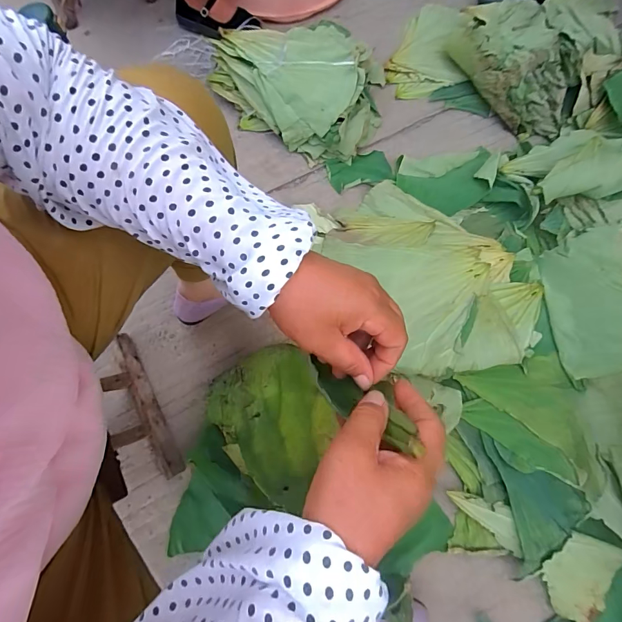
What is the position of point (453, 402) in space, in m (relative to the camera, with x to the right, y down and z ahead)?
(0.248, 0.158, 0.693)

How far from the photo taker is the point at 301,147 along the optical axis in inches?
36.62

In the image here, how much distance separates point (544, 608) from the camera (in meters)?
0.67

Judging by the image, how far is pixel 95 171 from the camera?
0.881ft

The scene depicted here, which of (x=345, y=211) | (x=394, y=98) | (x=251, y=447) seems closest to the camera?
(x=251, y=447)

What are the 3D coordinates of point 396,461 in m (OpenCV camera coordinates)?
(0.055, 0.096, 0.260)

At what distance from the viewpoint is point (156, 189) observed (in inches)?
10.68

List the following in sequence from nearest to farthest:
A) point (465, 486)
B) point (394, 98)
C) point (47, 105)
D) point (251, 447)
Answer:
point (47, 105), point (251, 447), point (465, 486), point (394, 98)

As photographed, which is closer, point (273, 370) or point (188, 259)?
point (188, 259)

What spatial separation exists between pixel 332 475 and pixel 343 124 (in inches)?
32.06

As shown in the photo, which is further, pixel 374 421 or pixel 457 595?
pixel 457 595

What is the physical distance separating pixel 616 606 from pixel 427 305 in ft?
1.87

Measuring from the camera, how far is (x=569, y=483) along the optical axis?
2.260 feet

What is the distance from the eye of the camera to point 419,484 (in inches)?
10.00

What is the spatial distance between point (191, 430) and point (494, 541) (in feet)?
1.82

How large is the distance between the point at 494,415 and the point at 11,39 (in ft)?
2.58

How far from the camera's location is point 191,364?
0.78 metres

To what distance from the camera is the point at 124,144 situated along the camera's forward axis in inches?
10.48

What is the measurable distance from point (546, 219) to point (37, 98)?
919 mm

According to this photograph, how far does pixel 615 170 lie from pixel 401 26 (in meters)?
0.71

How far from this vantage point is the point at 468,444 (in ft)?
2.37

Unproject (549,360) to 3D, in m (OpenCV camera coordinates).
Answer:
(0.448, 0.091, 0.742)

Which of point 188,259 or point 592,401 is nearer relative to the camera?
point 188,259
